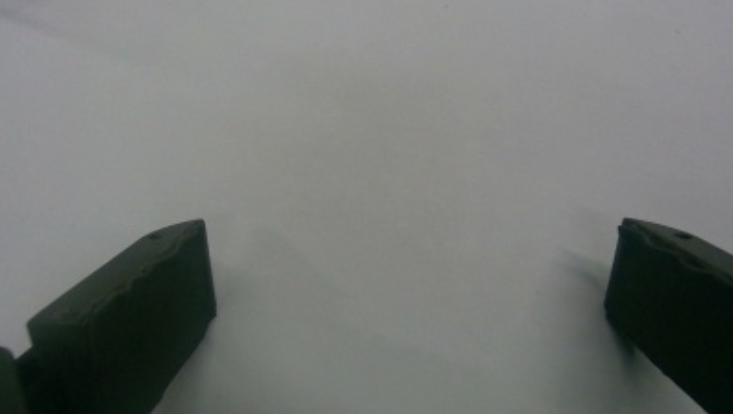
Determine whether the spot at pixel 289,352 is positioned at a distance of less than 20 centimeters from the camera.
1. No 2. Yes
2
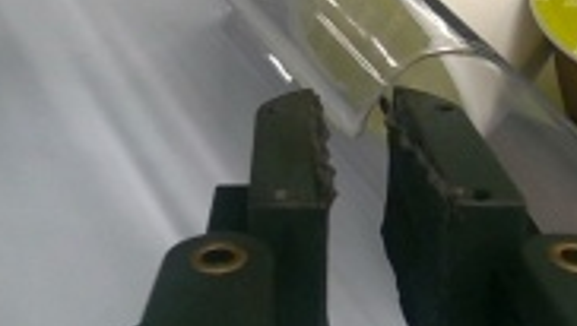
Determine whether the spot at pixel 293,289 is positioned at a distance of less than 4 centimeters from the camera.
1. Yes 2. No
2
